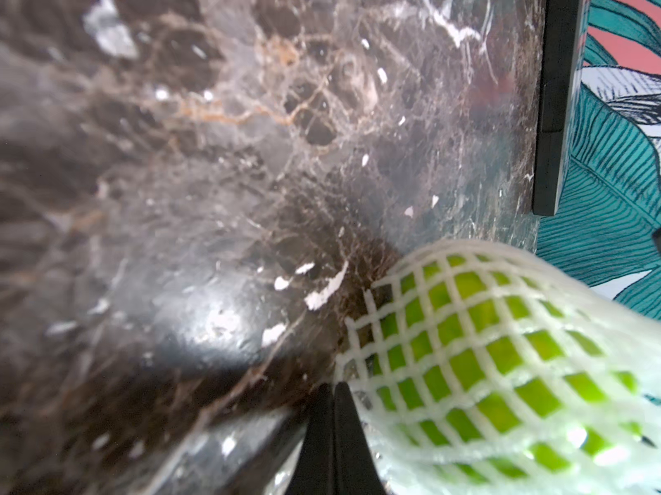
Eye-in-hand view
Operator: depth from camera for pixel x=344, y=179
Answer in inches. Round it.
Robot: 4 inches
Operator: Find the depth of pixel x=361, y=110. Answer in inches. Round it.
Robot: 4 inches
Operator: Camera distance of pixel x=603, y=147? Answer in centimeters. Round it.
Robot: 46 centimeters
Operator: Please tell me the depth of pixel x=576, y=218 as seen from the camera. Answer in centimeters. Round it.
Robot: 52 centimeters
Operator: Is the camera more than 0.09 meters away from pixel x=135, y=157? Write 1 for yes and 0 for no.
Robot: 0
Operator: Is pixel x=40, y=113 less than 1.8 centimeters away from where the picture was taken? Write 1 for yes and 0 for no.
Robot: 0
